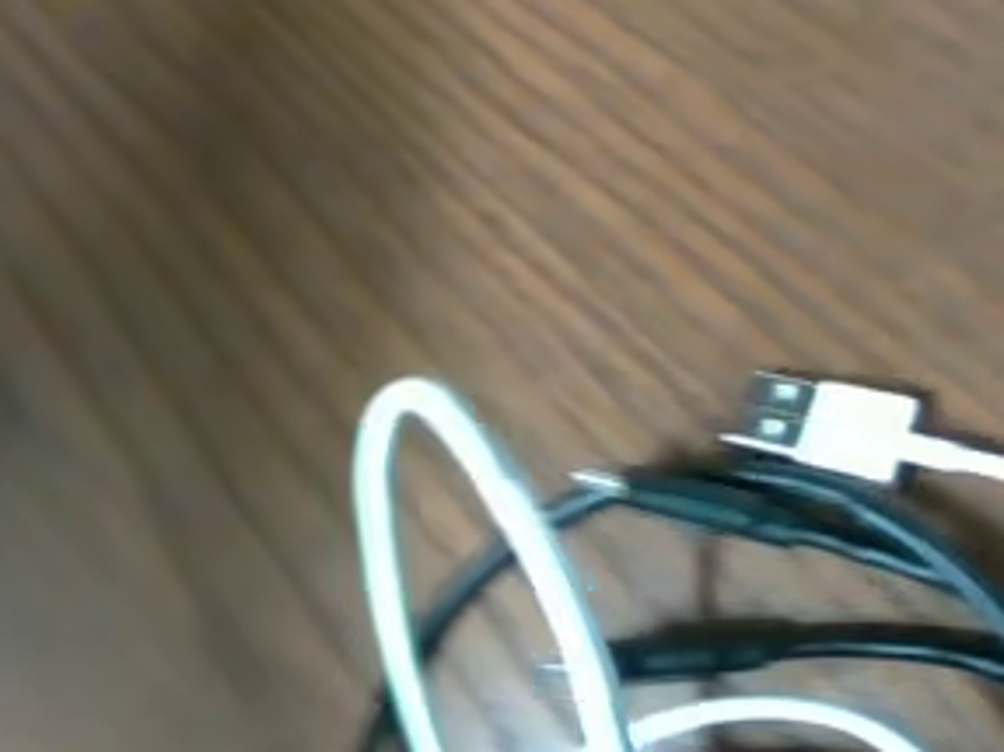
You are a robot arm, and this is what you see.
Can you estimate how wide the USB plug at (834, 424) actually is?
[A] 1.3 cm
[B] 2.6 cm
A

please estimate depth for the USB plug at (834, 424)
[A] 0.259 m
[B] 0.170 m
B

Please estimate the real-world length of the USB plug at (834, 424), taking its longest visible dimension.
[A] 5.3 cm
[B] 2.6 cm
B

